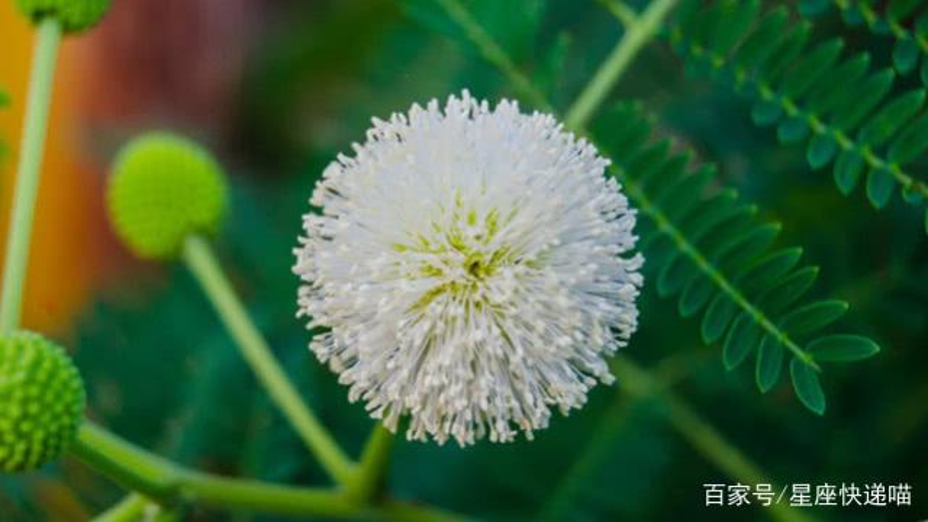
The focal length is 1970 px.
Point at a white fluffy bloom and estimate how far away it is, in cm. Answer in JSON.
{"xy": [469, 268], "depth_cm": 11.1}
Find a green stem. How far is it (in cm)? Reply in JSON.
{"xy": [264, 360], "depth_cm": 13.6}
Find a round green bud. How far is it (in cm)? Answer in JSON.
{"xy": [164, 195], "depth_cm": 14.4}
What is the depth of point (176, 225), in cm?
14.3
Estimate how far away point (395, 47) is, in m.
0.18
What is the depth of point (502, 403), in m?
0.11
